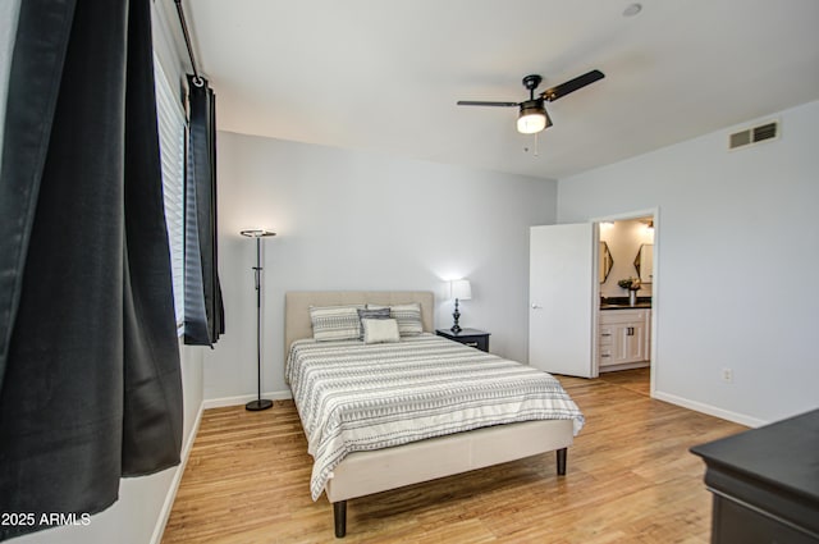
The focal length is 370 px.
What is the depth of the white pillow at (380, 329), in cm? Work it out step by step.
Opposite edges: (363, 330), (399, 330)
Actual size ~ 35.6 cm
Size in the image = 399 - 363 = 36 px
Distance from the camera = focal length * actual size / size in the image = 370 * 35.6 / 36 = 365.9 cm
